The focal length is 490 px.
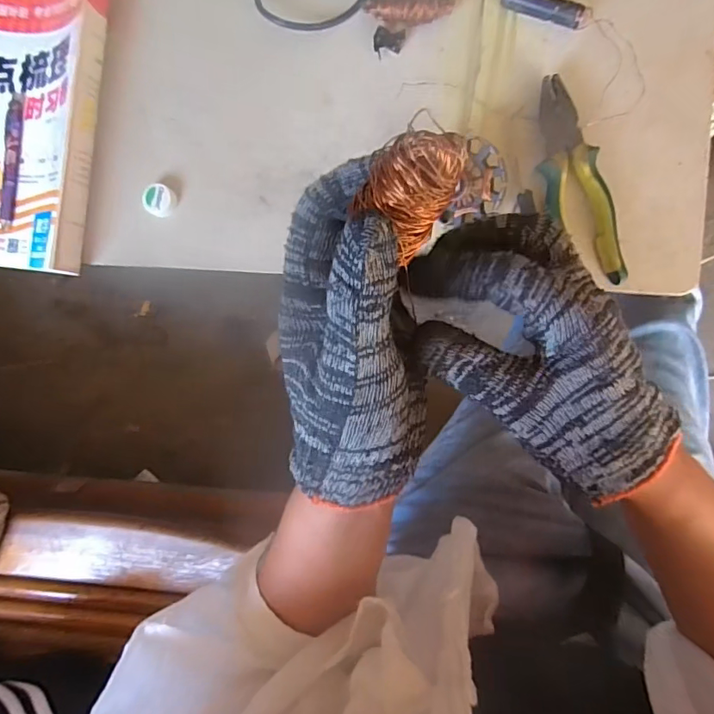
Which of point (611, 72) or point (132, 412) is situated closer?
point (611, 72)

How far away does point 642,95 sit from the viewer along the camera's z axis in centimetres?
42.2

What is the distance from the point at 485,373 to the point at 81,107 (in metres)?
0.507

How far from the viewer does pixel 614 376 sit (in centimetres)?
20.2

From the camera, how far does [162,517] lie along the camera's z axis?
1.002m

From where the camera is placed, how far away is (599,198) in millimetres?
430

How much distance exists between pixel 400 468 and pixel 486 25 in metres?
0.446

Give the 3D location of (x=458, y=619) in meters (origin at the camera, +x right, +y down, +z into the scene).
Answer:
(0.052, 0.132, 0.243)

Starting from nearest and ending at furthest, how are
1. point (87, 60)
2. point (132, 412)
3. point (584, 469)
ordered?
point (584, 469) < point (87, 60) < point (132, 412)

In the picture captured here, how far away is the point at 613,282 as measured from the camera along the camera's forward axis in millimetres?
439

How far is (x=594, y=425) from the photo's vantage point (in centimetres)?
20.7

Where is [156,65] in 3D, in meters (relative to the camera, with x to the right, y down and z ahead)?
(-0.204, -0.297, 0.511)

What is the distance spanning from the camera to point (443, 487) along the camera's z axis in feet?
1.609

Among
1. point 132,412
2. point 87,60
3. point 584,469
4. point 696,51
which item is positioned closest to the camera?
point 584,469

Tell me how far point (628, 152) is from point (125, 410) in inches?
38.62

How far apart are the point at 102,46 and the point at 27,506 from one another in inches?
27.27

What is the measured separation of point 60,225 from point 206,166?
153mm

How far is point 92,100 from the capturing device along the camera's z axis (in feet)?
1.664

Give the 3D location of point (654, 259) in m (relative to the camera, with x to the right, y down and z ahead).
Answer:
(0.268, -0.087, 0.430)

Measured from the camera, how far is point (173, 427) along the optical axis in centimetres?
107.1

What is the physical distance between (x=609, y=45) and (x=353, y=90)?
0.237 meters

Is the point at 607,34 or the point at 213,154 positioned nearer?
the point at 607,34

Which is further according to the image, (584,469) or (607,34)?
(607,34)
